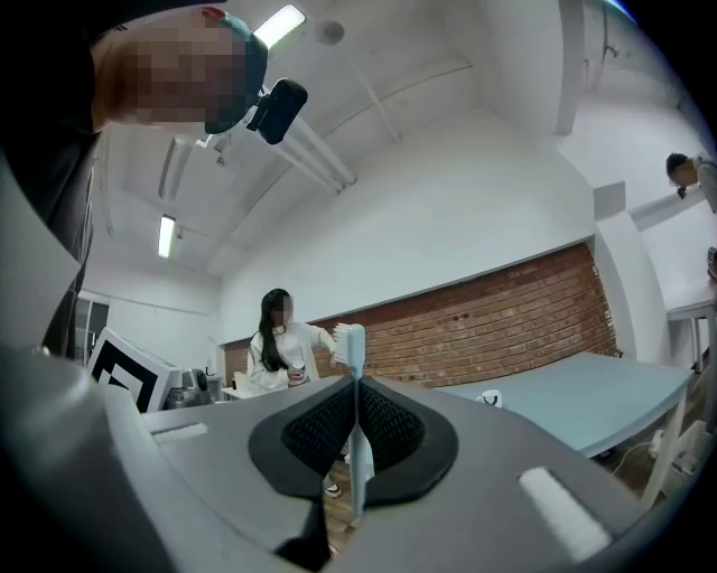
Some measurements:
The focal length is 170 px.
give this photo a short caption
a gripper holds up a toothbrush in a bright workspace.

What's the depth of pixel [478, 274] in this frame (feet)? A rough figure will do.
3 ft.

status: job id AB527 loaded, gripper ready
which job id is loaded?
it's AB527

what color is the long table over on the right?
it's a pale blue.

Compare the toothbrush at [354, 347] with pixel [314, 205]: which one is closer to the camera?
The toothbrush at [354, 347].

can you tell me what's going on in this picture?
a gripper with black fingers is holding a light blue toothbrush in a white room with a strip of brick wall, with a few people around.

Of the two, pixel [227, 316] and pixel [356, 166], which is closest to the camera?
Pixel [356, 166].

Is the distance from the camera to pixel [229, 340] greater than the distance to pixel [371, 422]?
Yes.

